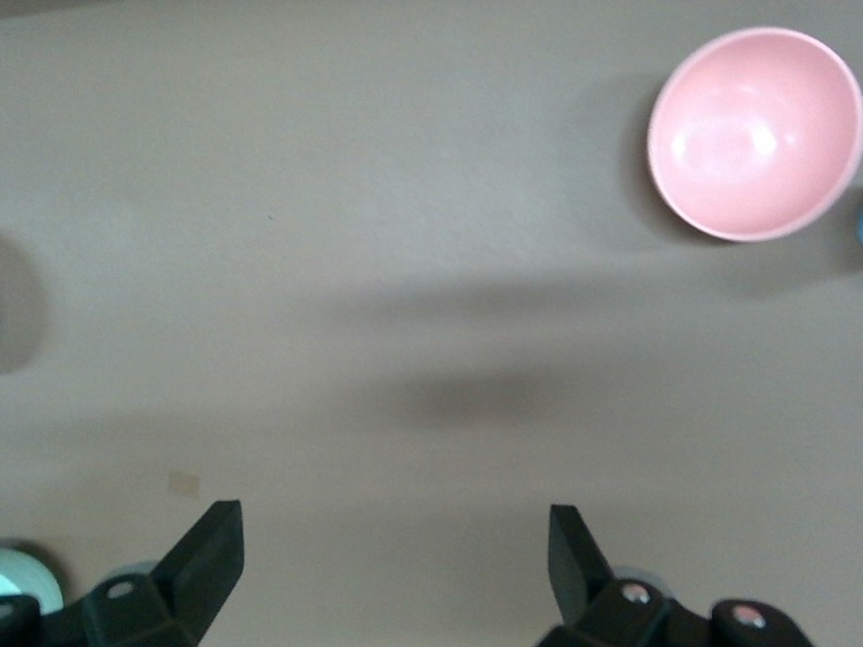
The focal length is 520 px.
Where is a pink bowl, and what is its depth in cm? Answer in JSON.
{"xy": [757, 134], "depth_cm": 38.0}
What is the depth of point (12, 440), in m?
0.50
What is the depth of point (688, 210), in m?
0.37
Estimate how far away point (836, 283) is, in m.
0.41
